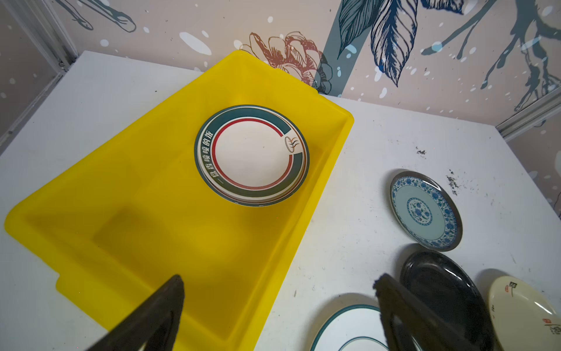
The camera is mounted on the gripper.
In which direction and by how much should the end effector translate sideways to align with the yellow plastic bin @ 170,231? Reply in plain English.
Best guess: 15.4 cm left.
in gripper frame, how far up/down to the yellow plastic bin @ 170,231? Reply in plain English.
Shift 10.9 cm down.
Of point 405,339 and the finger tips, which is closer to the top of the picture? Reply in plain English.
The finger tips are nearer the top of the picture than point 405,339.
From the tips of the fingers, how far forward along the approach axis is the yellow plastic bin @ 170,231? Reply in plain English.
15.1 cm or so.
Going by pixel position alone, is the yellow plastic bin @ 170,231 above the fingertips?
Yes.
